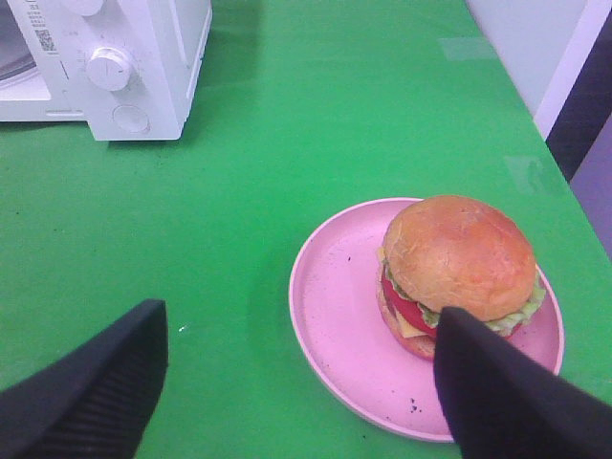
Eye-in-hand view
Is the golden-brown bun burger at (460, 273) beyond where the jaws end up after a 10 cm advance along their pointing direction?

yes

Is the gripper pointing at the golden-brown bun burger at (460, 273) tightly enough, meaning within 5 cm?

no

